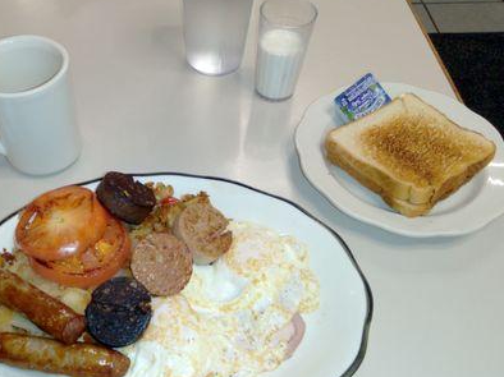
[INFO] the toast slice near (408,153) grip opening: 10 cm.
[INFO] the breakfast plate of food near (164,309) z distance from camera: 52 cm.
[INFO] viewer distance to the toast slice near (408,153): 65 cm.
